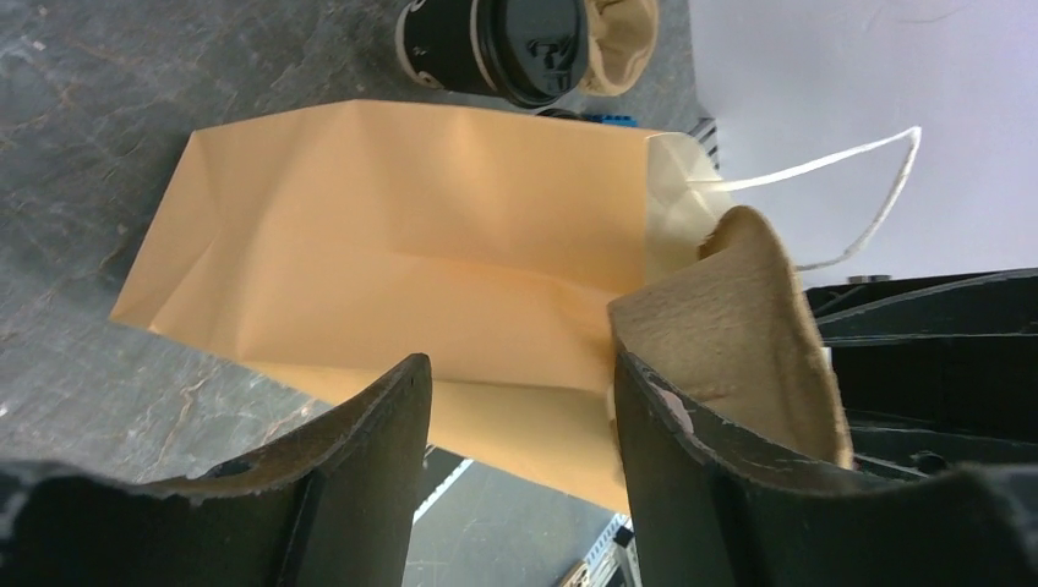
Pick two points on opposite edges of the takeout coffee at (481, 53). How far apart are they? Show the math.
Actual span ≈ 13.3 cm
Edge pixels: (398, 53), (586, 53)
Span in the image = 586 − 398 = 188 px
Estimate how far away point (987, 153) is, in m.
0.575
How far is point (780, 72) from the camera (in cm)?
66.3
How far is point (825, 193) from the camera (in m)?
0.725
